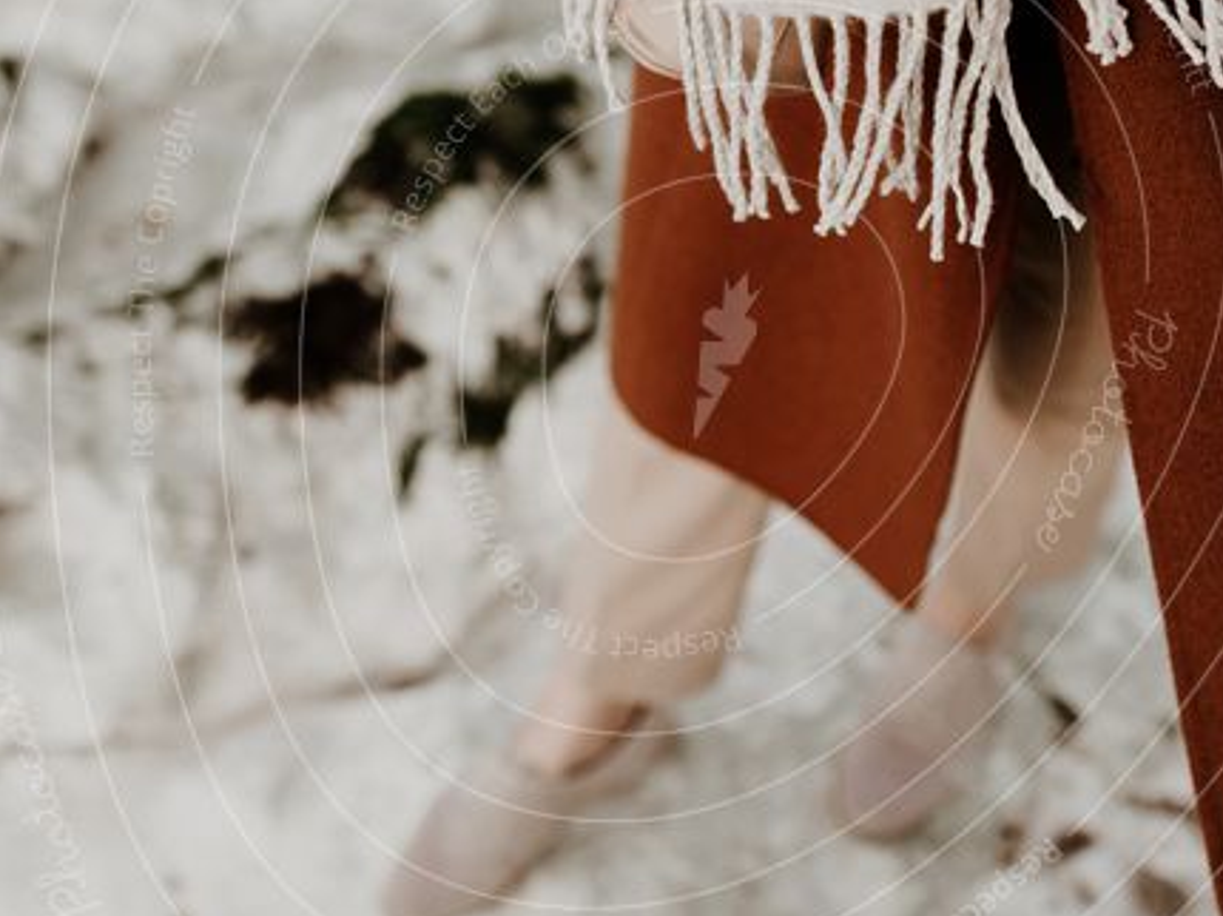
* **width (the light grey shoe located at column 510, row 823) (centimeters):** 8
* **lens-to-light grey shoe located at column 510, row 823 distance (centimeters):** 142
